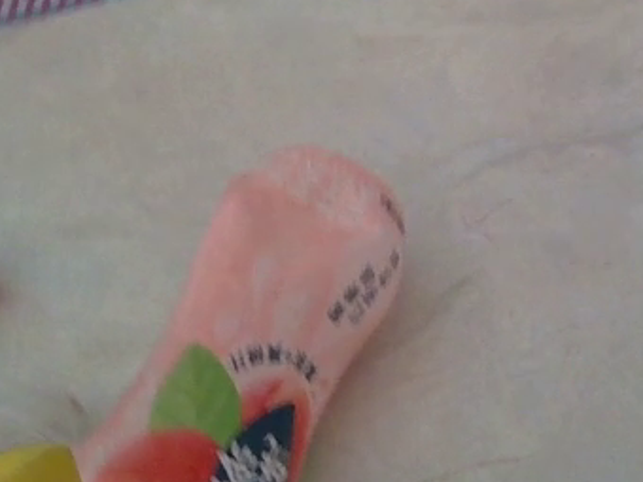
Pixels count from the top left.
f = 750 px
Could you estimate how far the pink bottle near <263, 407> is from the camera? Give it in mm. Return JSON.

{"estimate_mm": 214}

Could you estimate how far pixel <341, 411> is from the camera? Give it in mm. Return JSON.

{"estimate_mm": 261}

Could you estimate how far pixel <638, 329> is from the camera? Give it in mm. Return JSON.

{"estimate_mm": 242}

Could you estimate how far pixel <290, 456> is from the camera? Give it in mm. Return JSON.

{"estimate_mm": 220}

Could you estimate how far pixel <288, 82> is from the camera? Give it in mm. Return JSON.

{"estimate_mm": 372}

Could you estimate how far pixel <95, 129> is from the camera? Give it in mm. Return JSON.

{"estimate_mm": 397}

